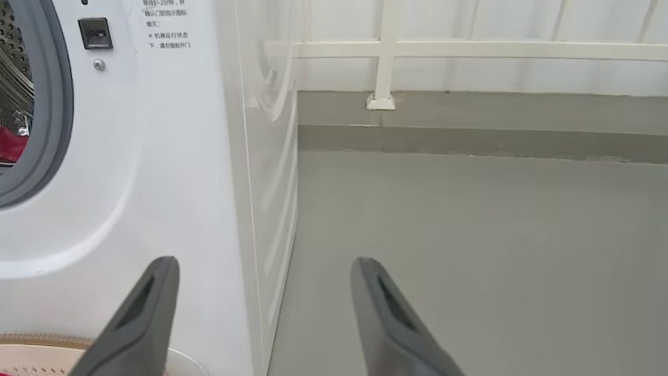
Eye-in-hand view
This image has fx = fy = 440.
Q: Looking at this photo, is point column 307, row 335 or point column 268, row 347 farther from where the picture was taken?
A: point column 307, row 335
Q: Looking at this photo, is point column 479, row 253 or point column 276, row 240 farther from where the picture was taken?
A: point column 479, row 253
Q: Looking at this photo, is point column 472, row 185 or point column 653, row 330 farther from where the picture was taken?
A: point column 472, row 185
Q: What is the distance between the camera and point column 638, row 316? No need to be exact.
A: 76 centimetres
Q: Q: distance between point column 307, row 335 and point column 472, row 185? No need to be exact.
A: 60 centimetres
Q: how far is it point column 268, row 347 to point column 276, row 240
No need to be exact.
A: 15 centimetres
